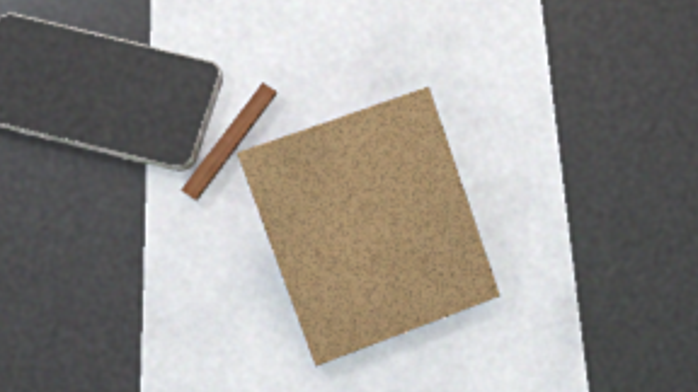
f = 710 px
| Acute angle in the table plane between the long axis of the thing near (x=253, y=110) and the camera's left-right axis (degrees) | 56 |
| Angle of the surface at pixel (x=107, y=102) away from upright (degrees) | 90 |
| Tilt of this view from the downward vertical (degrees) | 12 |
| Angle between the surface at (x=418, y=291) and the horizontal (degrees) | 19 |
